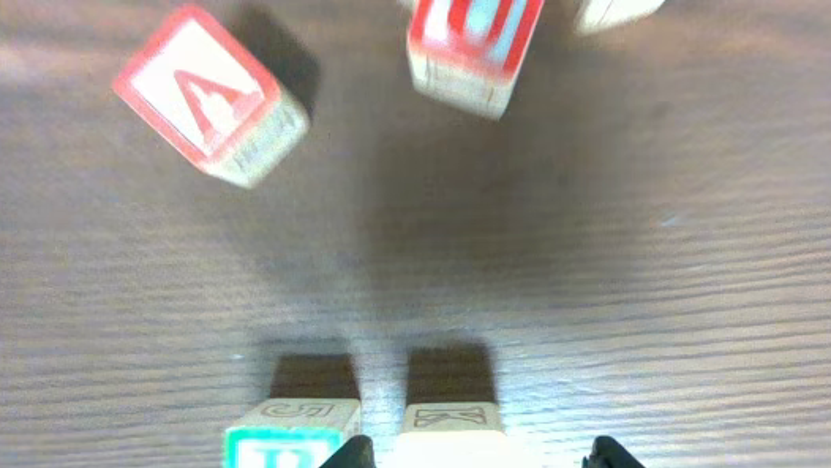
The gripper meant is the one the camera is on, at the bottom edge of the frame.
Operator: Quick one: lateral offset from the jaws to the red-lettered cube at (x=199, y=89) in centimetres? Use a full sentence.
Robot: The horizontal offset in the image from the tool tip to the red-lettered cube at (x=199, y=89) is 6.9 centimeters left.
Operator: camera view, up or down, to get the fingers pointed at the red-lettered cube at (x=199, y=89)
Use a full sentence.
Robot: Seen from the hand camera, aiming at the red-lettered cube at (x=199, y=89) calls for a shift up.
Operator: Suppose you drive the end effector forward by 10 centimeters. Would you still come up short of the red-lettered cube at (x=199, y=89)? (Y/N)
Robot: N
